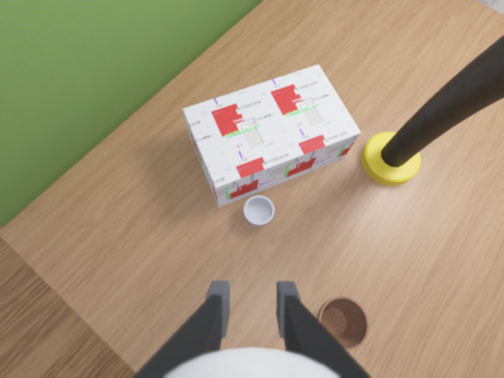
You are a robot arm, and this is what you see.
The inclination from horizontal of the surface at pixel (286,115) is 0°.
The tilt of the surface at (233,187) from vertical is 0°.
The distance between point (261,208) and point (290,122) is 0.134 m.
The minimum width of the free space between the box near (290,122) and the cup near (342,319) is 0.181 m.
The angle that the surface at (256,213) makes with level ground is 0°.
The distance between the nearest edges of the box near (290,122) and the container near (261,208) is 0.011 m.
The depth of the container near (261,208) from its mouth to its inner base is 0.020 m.
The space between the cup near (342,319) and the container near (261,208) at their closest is 0.129 m.
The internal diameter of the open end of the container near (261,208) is 0.039 m.
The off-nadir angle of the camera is 21°.
